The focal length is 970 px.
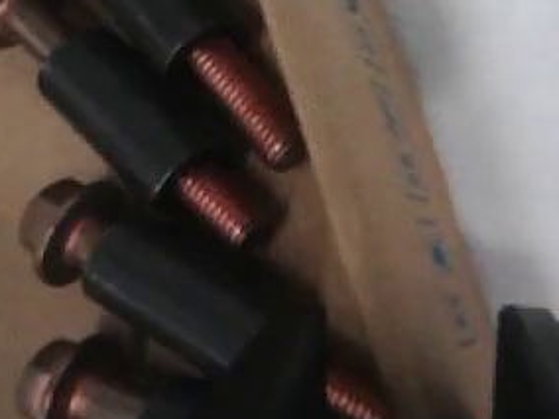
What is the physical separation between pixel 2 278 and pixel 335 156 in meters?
0.110

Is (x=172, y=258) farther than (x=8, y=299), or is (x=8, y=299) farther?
(x=8, y=299)

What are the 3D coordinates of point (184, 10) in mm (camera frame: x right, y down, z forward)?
(-16, -33, 164)

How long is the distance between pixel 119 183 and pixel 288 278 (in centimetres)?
3.8

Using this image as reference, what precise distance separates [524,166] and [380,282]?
67 mm

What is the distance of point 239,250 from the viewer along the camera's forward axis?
165mm

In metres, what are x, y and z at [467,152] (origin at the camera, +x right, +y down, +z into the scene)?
(0.033, -0.010, 0.168)

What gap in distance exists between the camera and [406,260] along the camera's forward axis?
12.0 centimetres

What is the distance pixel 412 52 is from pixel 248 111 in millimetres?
33

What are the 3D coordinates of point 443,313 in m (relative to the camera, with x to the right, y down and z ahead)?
(0.021, 0.014, 0.127)

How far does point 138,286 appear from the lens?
16.0cm

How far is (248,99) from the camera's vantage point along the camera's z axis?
162mm

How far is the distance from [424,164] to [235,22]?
0.140ft

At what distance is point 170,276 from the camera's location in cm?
15.9

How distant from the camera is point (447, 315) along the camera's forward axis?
127 mm

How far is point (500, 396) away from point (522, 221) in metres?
0.059

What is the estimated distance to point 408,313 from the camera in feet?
0.367

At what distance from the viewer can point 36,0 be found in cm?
18.5

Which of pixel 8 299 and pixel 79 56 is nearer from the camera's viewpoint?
pixel 79 56

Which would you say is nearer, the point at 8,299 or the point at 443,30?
the point at 443,30

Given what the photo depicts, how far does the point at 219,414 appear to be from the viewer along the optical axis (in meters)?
0.092
